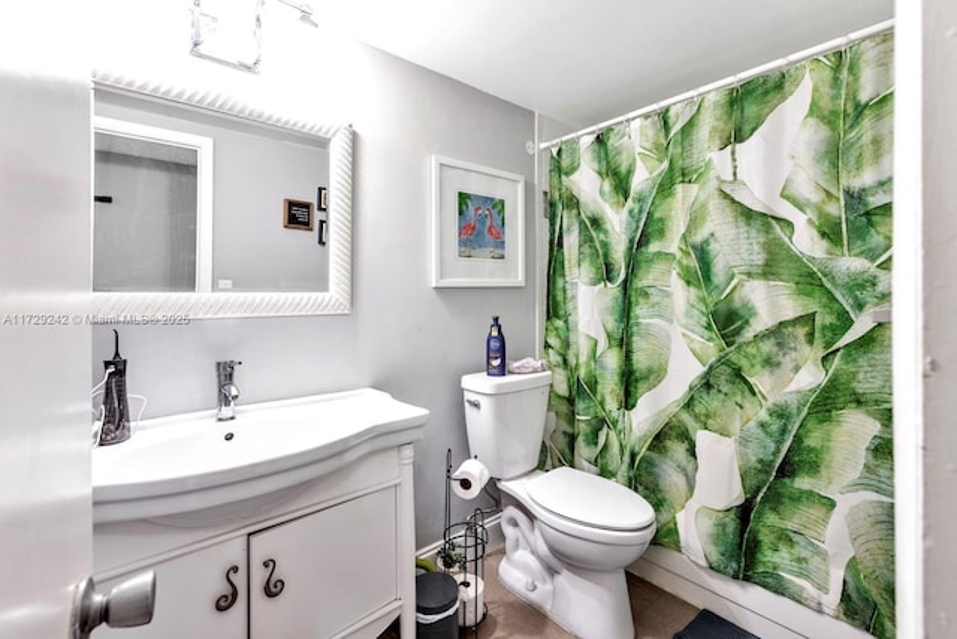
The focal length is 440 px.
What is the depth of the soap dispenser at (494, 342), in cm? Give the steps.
Edges: (496, 315), (496, 376)
Actual span ≈ 26.7 cm
Span in the image = 376 − 315 = 61 px
Depth = focal length × actual span / span in the image = 440 × 26.7 / 61 = 192.6 cm
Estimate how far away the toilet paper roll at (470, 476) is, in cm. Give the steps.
Edges: (481, 461), (456, 496)
Actual span ≈ 15.5 cm
Span in the image = √((481 − 456)² + (496 − 461)²) = 43 px
Depth = focal length × actual span / span in the image = 440 × 15.5 / 43 = 158.6 cm
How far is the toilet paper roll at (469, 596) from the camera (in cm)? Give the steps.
Edges: (467, 572), (473, 627)
Actual span ≈ 19.7 cm
Span in the image = √((473 − 467)² + (627 − 572)²) = 55 px
Depth = focal length × actual span / span in the image = 440 × 19.7 / 55 = 157.6 cm
